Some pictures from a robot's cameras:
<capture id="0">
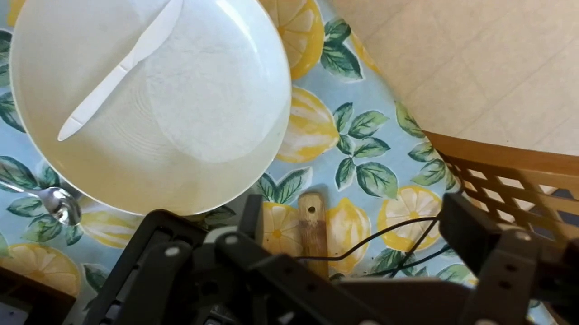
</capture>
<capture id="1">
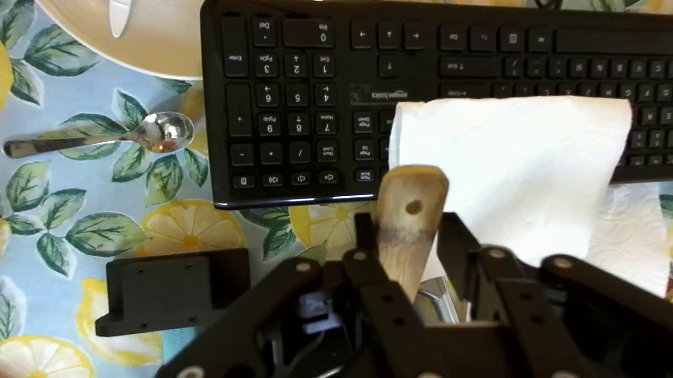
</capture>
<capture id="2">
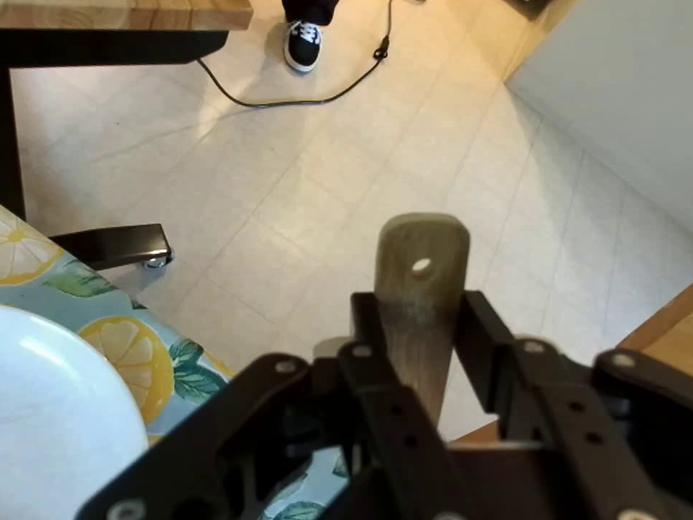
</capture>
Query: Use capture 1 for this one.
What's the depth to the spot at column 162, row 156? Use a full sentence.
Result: Looking through the camera, the spot at column 162, row 156 is about 285 mm away.
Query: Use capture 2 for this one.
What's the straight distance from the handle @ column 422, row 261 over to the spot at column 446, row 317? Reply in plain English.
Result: Straight-line distance, the handle @ column 422, row 261 to the spot at column 446, row 317: 19 mm.
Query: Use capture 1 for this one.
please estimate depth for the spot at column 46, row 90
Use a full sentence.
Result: Along the camera's viewing axis, the spot at column 46, row 90 is 267 mm out.
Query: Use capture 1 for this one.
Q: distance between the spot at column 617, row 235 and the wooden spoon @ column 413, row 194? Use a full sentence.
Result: The spot at column 617, row 235 and the wooden spoon @ column 413, row 194 are 290 mm apart.
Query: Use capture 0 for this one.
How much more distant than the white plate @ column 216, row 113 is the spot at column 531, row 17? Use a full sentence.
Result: Relative to the camera, the spot at column 531, row 17 is deeper than the white plate @ column 216, row 113 by 783 mm.
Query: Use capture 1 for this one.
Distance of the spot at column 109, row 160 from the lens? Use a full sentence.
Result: Looking through the camera, the spot at column 109, row 160 is about 279 mm away.
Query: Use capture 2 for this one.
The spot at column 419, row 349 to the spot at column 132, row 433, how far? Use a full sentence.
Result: The straight-line distance between the spot at column 419, row 349 and the spot at column 132, row 433 is 226 mm.
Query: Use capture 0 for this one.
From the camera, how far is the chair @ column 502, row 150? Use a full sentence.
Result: The chair @ column 502, row 150 has a depth from the camera of 458 mm.
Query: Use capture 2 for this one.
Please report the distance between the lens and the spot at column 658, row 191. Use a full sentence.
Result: The spot at column 658, row 191 is at a depth of 2370 mm.
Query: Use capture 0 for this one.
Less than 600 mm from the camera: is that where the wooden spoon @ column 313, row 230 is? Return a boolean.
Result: true
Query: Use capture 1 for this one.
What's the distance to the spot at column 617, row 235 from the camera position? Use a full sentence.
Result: The spot at column 617, row 235 is at a depth of 344 mm.
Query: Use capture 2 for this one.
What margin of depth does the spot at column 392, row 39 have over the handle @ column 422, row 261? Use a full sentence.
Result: How much farther the spot at column 392, row 39 is than the handle @ column 422, row 261 from the camera: 1921 mm.
